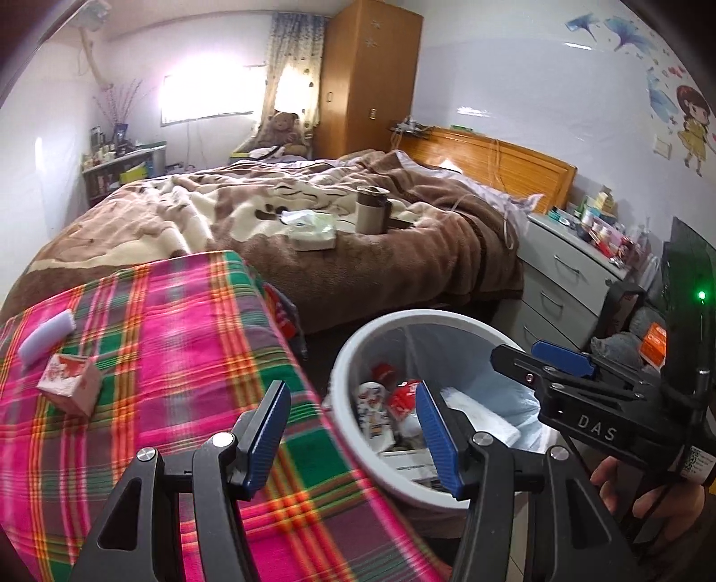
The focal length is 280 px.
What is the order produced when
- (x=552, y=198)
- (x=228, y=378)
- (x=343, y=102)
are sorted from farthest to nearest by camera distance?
1. (x=343, y=102)
2. (x=552, y=198)
3. (x=228, y=378)

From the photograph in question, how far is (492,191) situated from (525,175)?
30.1 centimetres

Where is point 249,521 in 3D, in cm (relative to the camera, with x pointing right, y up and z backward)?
(-7.0, -13.6, -13.4)

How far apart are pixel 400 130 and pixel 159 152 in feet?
6.316

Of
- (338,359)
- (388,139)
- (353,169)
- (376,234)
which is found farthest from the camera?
(388,139)

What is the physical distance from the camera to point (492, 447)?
0.232ft

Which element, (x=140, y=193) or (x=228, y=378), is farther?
(x=140, y=193)

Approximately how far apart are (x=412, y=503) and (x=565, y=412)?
0.130 meters

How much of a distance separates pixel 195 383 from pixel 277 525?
0.143 metres

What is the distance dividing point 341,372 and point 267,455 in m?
0.167

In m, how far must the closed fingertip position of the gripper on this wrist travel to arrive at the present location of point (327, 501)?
0.098

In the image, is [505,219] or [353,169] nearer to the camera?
[505,219]

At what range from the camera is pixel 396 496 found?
16.9 centimetres

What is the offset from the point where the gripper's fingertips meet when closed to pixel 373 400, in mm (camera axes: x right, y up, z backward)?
(19, -55, -150)

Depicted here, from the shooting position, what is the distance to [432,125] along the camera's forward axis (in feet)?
5.208

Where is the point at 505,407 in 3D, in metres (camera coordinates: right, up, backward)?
(0.184, -0.113, -0.289)

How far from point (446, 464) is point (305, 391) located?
174mm

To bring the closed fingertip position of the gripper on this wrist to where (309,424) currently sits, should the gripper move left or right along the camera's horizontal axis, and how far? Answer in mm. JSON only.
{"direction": "left", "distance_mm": 36}

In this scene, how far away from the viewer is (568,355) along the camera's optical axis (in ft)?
0.538

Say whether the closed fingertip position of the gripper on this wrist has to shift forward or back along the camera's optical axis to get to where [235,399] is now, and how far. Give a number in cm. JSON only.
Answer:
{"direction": "forward", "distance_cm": 8.1}

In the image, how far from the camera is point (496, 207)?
2.771 feet

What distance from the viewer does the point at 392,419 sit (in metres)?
0.278

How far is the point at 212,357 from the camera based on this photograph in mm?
242

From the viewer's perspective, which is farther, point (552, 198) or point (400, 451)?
point (552, 198)

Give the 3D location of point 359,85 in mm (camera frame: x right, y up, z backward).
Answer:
(31, 1647, -1468)

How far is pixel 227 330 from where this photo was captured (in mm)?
271

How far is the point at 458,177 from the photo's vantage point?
1.145 meters
